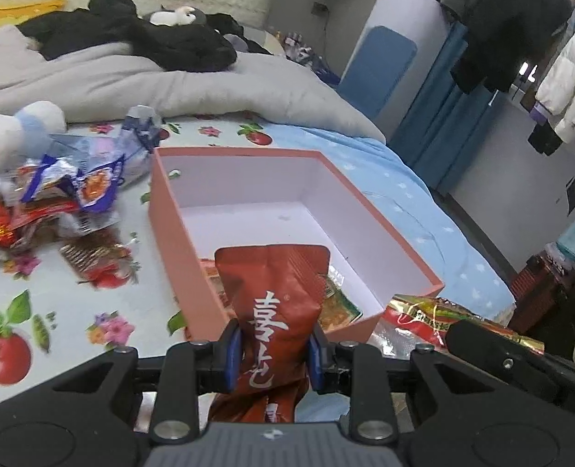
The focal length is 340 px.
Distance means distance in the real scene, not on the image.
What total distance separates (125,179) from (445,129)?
2279 mm

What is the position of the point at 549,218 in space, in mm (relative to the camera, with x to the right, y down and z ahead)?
(1695, -116, 1758)

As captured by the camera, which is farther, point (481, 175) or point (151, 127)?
point (481, 175)

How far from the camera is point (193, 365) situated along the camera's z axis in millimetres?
87

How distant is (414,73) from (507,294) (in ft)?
6.52

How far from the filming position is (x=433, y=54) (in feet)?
6.96

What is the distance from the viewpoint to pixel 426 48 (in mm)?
2053

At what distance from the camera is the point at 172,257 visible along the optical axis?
0.42m

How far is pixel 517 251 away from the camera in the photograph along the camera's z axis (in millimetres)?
1991

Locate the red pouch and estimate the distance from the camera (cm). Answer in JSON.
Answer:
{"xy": [275, 308], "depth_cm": 12.8}

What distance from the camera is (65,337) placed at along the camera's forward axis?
1.083 ft

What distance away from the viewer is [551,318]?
1.31 m

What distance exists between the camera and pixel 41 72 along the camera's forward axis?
599mm

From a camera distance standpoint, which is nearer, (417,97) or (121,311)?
(121,311)

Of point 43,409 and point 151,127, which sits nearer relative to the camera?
point 43,409

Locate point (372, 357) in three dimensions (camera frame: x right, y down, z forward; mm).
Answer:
(25, 36, 95)

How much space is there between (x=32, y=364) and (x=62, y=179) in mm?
268

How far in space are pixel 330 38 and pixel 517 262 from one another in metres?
1.97
